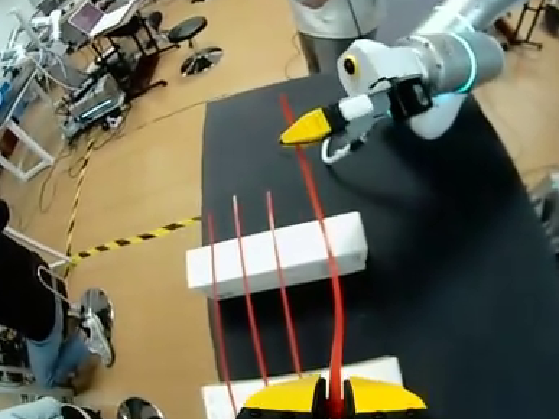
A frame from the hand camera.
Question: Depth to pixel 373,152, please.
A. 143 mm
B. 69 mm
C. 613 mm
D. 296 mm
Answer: C.

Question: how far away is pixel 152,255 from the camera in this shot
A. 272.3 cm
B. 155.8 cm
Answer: B.

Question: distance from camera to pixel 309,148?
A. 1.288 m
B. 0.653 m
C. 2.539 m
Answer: B.

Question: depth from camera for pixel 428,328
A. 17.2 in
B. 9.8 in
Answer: A.

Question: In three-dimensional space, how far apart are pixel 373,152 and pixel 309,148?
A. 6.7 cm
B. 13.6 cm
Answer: B.

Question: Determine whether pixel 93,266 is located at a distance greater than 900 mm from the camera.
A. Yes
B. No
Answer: A.

